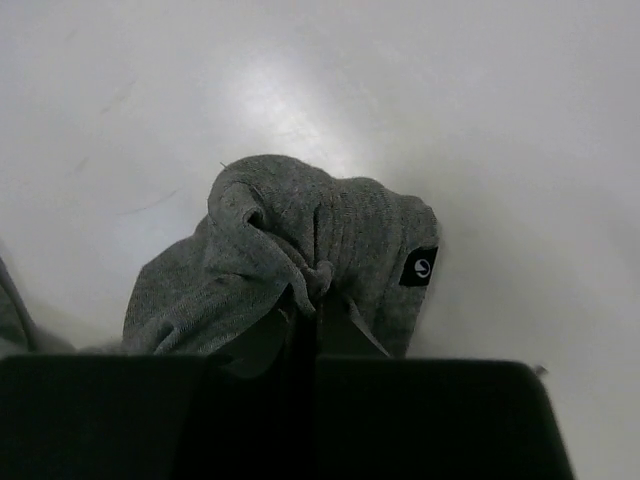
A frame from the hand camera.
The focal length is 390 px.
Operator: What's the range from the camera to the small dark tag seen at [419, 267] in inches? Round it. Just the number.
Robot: 6
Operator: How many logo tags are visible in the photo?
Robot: One
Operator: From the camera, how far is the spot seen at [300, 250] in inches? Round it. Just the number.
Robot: 5
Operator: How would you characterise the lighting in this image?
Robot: The lighting is rather dim, with a soft bright reflection on the pale surface near the top.
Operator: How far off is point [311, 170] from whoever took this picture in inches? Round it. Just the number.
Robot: 6
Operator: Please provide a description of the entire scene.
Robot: A crumpled piece of dark grey fabric, bearing a small black tag with a pale round logo, lies on a smooth whitish surface. The dark jaws of a gripper occupy the bottom of the view, and the fabric is bunched up beside them. A further bit of dark material is visible at the left edge.
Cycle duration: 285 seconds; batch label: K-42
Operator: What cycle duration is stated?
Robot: 285 seconds
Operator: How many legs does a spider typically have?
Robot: Eight legs
